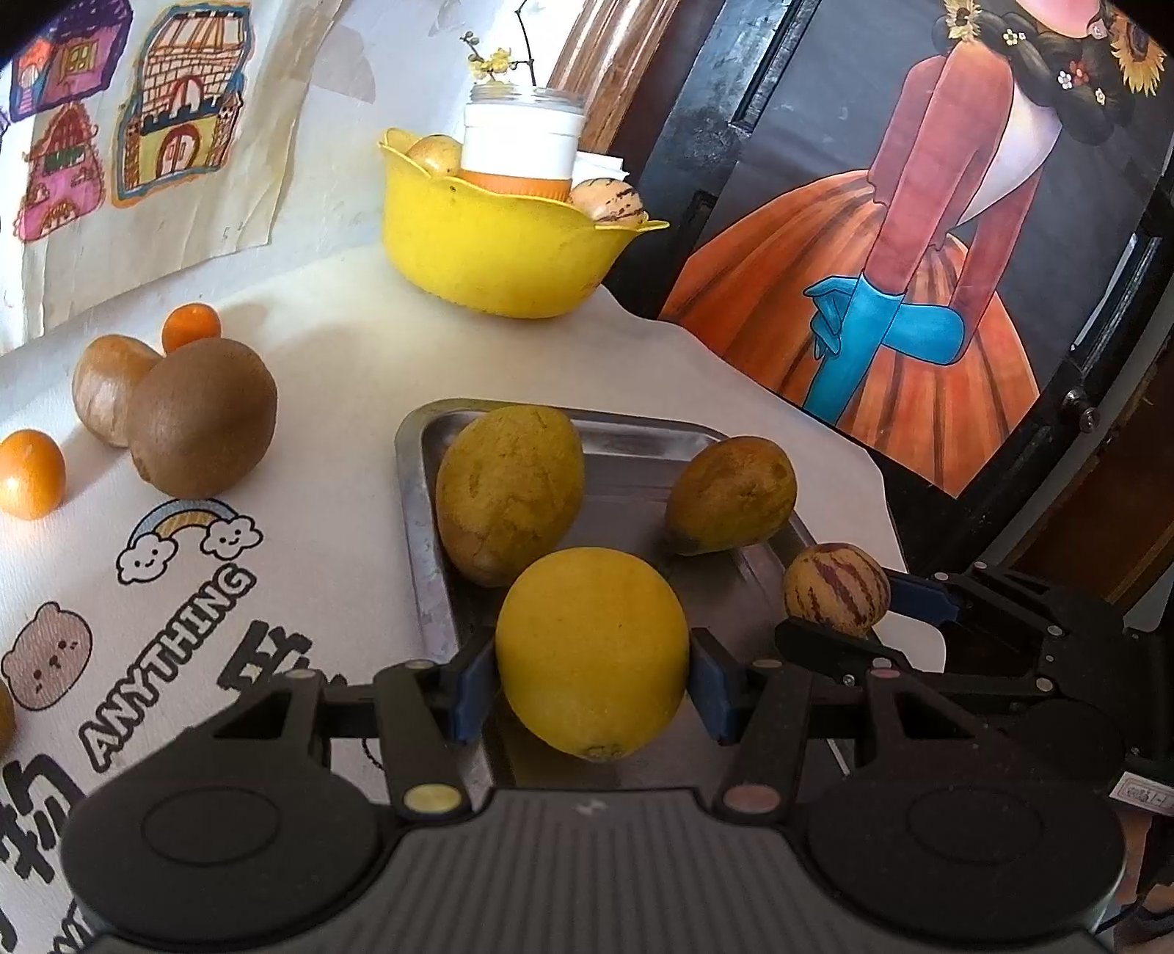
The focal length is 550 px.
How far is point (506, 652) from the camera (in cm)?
13.2
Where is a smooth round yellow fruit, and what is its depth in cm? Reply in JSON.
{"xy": [593, 630], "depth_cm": 12.6}
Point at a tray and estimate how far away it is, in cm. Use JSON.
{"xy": [731, 594], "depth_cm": 24.6}
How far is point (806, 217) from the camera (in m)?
0.591
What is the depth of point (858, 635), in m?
0.192
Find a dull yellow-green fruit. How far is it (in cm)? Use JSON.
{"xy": [511, 472], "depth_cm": 18.0}
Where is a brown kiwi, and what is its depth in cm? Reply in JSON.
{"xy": [202, 419], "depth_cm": 14.5}
